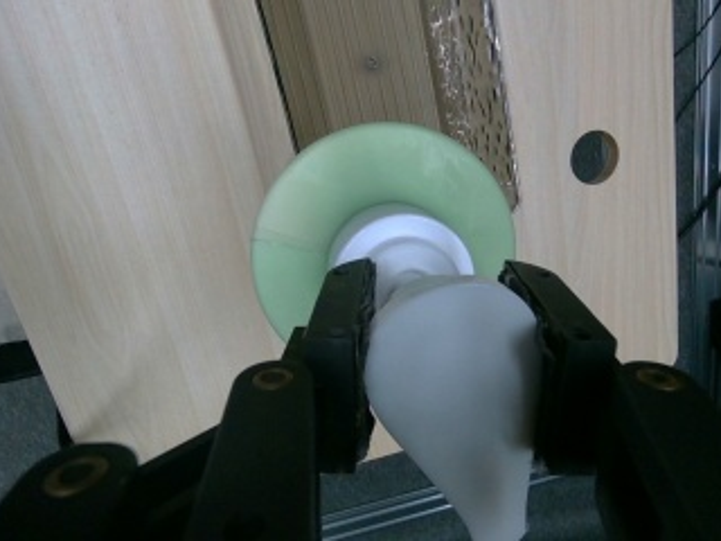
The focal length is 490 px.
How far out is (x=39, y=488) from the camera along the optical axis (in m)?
0.06

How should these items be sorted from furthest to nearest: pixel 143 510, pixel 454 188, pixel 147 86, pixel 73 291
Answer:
pixel 73 291 → pixel 147 86 → pixel 454 188 → pixel 143 510

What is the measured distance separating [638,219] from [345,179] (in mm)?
413

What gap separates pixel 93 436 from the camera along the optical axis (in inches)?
17.67

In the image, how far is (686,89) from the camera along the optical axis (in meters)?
1.09

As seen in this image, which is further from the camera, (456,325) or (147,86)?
(147,86)

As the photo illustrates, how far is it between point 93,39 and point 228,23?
3.82 inches

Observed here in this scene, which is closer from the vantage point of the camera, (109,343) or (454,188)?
(454,188)

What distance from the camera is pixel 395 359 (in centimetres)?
8.2

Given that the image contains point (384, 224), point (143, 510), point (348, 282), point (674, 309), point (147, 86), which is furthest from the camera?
point (674, 309)

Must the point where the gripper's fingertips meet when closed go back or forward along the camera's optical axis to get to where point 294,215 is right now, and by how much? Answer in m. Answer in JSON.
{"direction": "forward", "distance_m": 0.048}

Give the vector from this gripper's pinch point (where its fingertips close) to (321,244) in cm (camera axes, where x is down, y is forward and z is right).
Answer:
(-1.5, 5.3, -3.0)

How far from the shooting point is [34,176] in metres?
0.39

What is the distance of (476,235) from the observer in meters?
0.17

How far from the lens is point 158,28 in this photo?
1.224ft

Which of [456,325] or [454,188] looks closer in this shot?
[456,325]

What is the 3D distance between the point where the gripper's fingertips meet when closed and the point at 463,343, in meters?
0.03

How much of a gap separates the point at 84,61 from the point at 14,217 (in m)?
0.13

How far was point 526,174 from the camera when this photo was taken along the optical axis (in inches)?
17.14

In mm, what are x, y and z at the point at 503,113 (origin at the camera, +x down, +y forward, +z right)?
(-113, 345, 103)

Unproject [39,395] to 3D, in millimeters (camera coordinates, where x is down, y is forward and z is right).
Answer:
(261, 1066, -666)

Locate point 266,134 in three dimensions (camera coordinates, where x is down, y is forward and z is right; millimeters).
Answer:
(-110, 401, -74)

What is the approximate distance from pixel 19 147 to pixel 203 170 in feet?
0.43

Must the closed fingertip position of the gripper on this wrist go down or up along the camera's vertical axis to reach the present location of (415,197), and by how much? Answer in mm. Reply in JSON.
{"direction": "up", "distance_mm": 31}

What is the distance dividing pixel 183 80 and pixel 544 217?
32.8cm

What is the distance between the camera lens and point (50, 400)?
1074 millimetres
